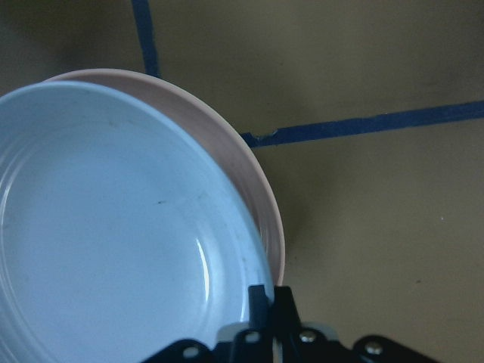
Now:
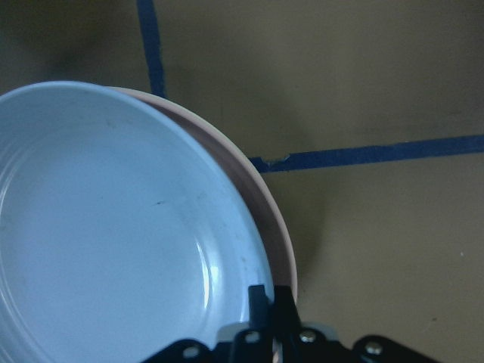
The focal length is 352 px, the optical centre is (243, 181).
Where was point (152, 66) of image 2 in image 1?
[146, 50]
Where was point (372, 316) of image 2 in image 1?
[360, 280]
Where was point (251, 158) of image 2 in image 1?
[242, 134]
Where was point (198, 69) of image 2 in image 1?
[189, 50]
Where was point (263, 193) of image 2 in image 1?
[253, 166]
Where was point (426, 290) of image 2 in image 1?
[410, 254]
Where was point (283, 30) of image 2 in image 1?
[268, 11]
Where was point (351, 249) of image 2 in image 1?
[338, 217]
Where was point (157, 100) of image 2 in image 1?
[152, 81]
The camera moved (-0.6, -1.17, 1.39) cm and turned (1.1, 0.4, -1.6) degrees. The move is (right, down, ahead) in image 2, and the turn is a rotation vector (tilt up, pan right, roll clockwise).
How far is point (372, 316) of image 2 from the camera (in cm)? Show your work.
Same point in image 1: (360, 280)
Lens distortion: small
With the camera's turn undone = (360, 280) rotated by (-1.1, -0.4, 1.6) degrees = (355, 290)
Disparity in y = 290 - 316 = -26 px
Pixels from centre = 290 - 181 = 109 px
Depth = (focal length * move down - pixels from centre * move ahead) / disparity = (352 * (-1.17) - 109 * 1.39) / (-26) = (-411.84 - 151.51) / (-26) = -563.35 / (-26) = 21.7 cm
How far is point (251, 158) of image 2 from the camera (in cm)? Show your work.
Same point in image 1: (242, 134)
Lens distortion: small
With the camera's turn undone = (242, 134) rotated by (-1.1, -0.4, 1.6) degrees = (241, 141)
Disparity in y = 141 - 158 = -17 px
Pixels from centre = 141 - 181 = -40 px
Depth = (focal length * move down - pixels from centre * move ahead) / disparity = (352 * (-1.17) - (-40) * 1.39) / (-17) = (-411.84 - (-55.6)) / (-17) = -356.24 / (-17) = 21.0 cm
